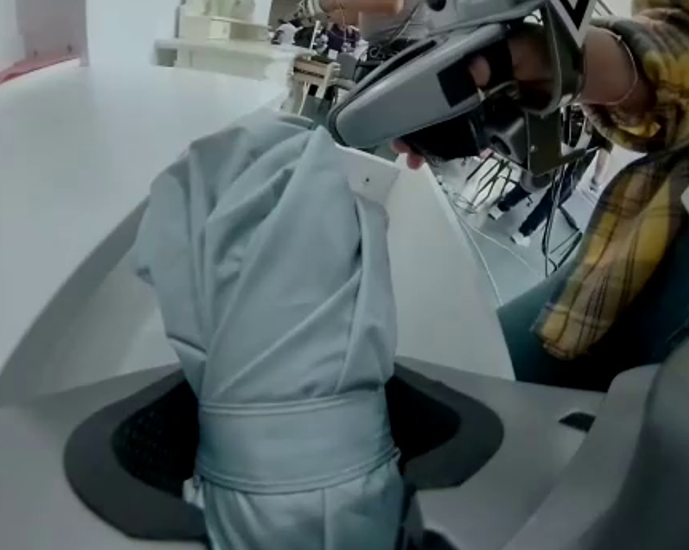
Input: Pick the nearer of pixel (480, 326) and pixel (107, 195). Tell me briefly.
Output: I'd say pixel (107, 195).
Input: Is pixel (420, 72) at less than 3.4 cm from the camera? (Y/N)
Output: N.
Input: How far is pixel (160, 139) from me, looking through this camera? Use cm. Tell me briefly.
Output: About 9.6 cm.
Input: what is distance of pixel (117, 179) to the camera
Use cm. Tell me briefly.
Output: Estimated at 6.9 cm.
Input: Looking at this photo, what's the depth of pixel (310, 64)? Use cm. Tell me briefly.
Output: The camera is 96.5 cm from pixel (310, 64).
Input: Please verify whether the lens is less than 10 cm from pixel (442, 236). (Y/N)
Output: N.
